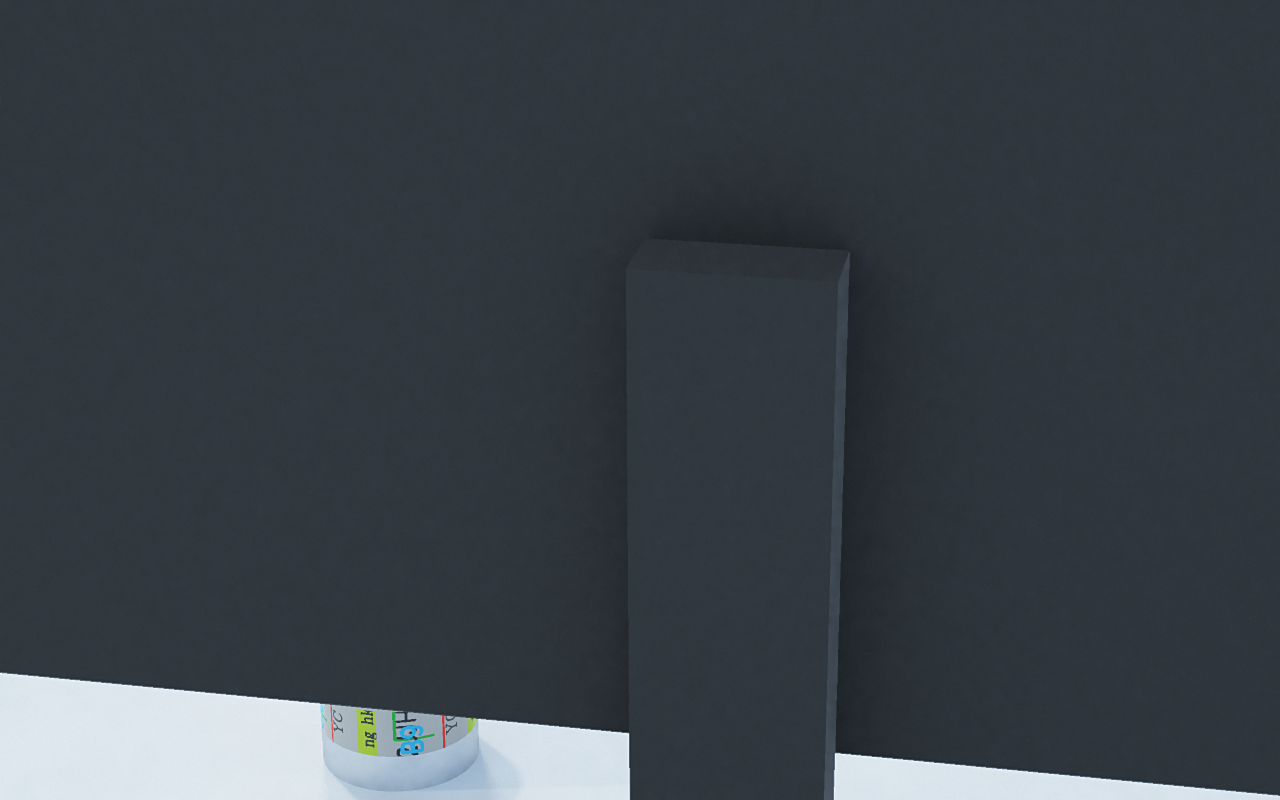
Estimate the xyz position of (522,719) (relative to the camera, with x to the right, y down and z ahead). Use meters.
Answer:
(-0.034, 0.094, 0.740)

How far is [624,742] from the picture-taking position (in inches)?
38.64

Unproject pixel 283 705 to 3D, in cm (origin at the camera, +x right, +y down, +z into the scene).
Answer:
(-14.3, 12.2, 100.9)

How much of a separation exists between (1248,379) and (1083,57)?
96mm

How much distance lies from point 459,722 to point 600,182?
33.7 cm

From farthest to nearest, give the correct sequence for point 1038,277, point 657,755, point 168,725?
point 168,725 > point 657,755 > point 1038,277

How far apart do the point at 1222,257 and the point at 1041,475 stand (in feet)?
0.253

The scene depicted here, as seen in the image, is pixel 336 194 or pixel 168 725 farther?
pixel 168 725

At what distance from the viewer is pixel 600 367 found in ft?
2.271

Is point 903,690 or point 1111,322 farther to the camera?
point 903,690

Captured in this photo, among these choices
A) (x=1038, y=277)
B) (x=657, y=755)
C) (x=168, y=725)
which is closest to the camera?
(x=1038, y=277)

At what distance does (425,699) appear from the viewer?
2.440ft

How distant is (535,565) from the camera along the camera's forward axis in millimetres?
719

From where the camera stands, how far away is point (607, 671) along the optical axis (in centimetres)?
72.8

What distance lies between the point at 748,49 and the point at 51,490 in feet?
0.819

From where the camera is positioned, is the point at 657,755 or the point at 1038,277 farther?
the point at 657,755

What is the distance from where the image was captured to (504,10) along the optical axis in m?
0.659

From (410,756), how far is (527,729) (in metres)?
0.063

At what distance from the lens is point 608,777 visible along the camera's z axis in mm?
957

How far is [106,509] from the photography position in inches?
29.15

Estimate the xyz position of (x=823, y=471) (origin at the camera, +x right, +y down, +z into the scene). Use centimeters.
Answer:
(4.8, 1.9, 66.2)

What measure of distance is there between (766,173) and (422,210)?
9.5cm

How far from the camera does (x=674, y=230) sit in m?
0.673
